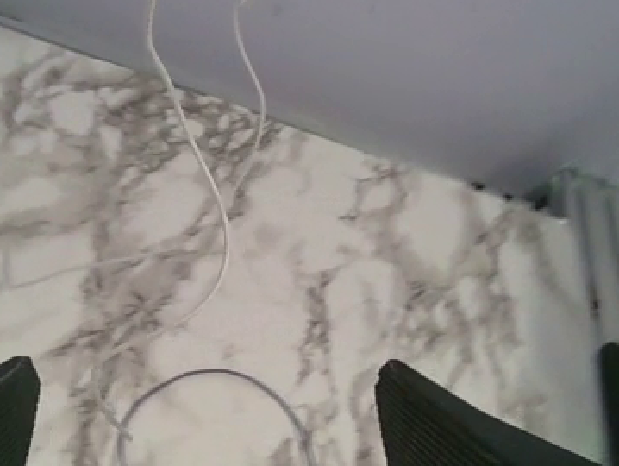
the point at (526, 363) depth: 51.5 cm
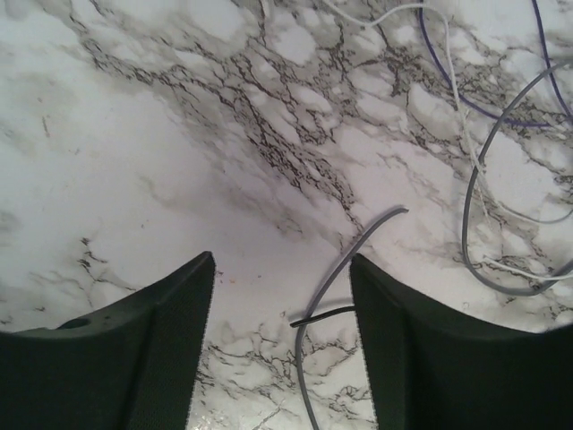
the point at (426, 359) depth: 7.1 cm
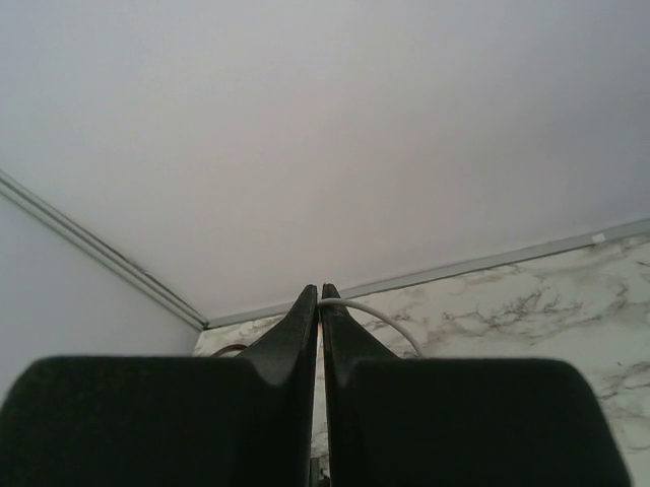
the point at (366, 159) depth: 60.3 cm
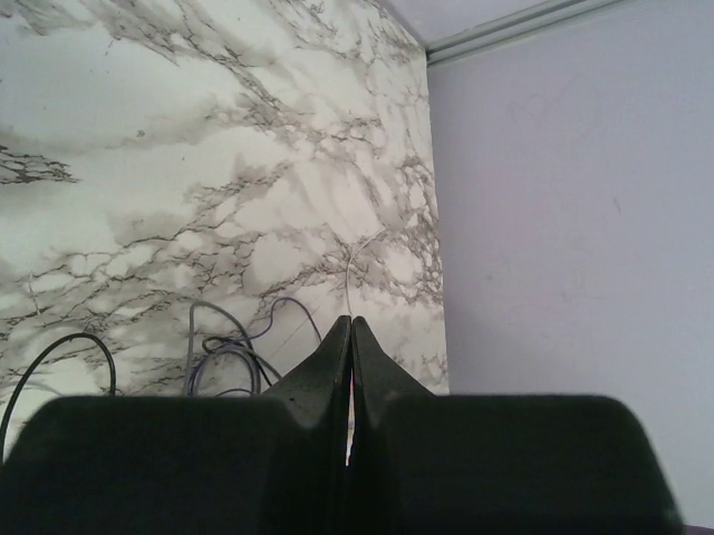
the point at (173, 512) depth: 2.9 cm
